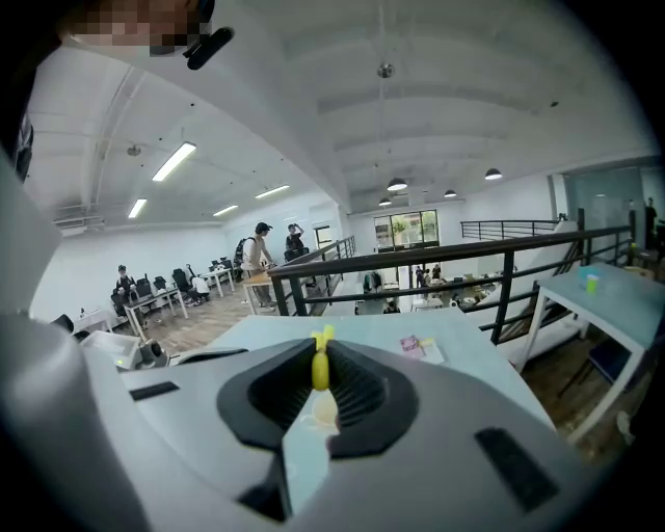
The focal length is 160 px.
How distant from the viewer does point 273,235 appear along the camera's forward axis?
17.161 ft

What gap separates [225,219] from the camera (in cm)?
525.4

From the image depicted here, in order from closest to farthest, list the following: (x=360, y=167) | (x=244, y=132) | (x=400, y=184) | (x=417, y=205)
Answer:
(x=244, y=132)
(x=400, y=184)
(x=360, y=167)
(x=417, y=205)

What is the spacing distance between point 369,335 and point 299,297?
1.852ft

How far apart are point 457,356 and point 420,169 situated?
663.7 centimetres

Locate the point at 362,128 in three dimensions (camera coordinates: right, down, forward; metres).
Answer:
(0.889, -3.120, 2.892)

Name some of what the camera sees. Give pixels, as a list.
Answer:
- yellow handle (321,369)
- cup (323,410)

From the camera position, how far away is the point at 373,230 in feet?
20.36

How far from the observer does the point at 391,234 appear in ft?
19.86

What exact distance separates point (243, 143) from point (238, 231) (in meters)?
3.24

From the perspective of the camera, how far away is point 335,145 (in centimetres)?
350.0

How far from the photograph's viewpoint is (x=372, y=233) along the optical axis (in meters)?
6.23

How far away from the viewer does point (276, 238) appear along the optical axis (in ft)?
17.16

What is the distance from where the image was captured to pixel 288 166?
412.3cm

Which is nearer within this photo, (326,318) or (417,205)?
(326,318)

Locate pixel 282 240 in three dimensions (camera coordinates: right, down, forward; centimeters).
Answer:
(-142.1, -78.9, 523.3)

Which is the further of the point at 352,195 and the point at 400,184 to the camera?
the point at 352,195

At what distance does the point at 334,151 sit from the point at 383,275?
18.790 feet
